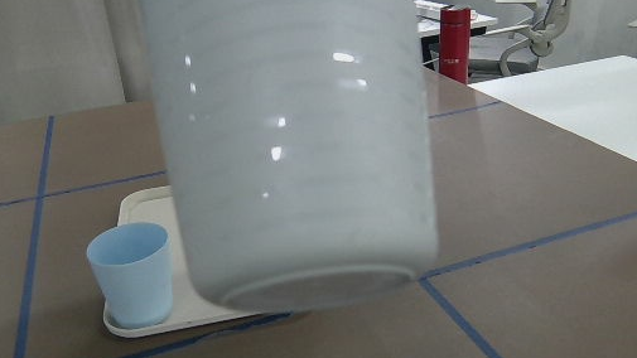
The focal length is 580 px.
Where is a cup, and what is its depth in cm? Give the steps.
Position in the image: (138, 290)
Endpoints: (125, 225), (138, 326)
Span in the image = sqrt((138 - 125)**2 + (326 - 225)**2) = 102 px
Actual span ~ 10.0 cm
Distance from the camera = focal length * actual span / span in the image = 580 * 10.0 / 102 = 56.9 cm
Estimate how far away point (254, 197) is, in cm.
14.5
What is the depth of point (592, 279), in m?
0.58
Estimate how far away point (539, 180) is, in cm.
77.9
